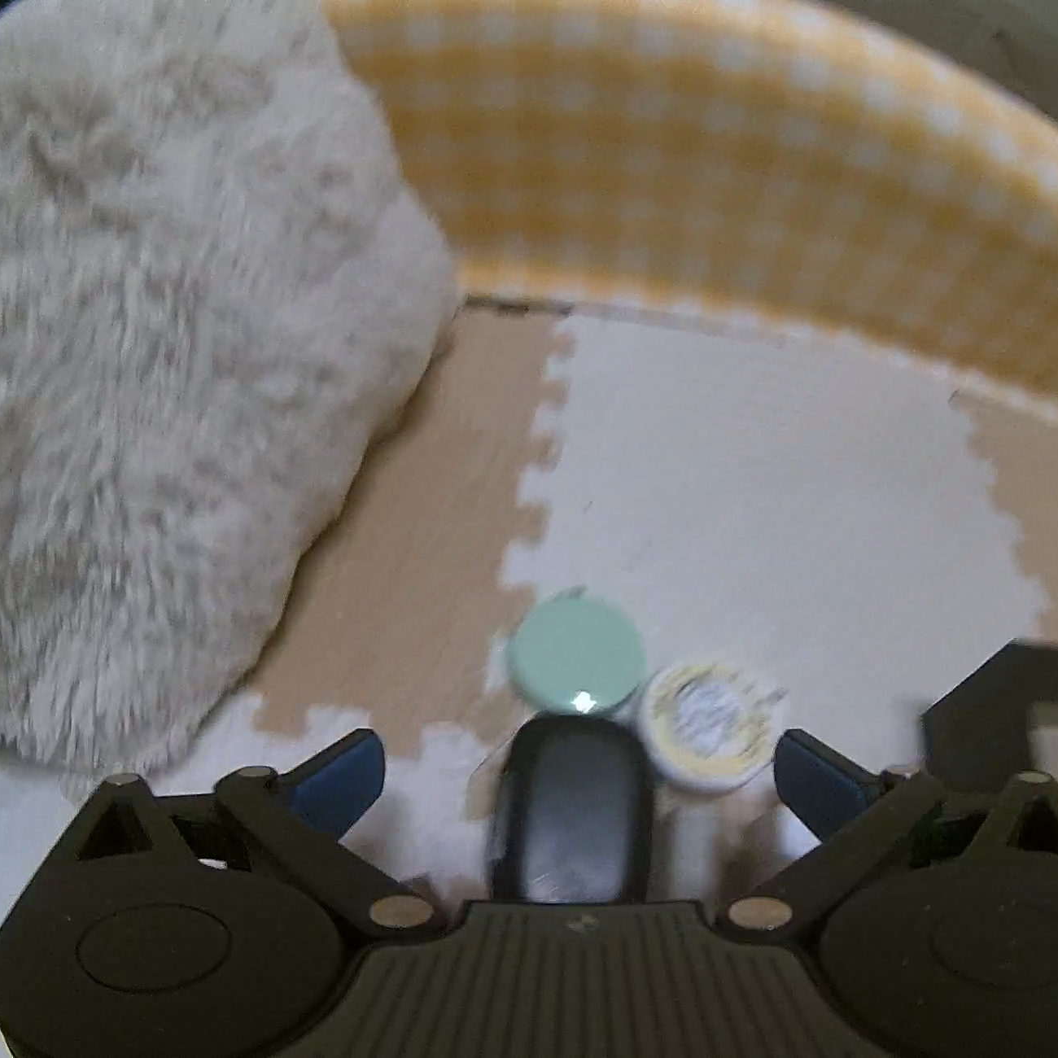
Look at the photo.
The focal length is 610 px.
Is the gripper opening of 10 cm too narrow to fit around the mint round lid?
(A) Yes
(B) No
(B)
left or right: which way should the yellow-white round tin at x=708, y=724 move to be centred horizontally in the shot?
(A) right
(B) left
(B)
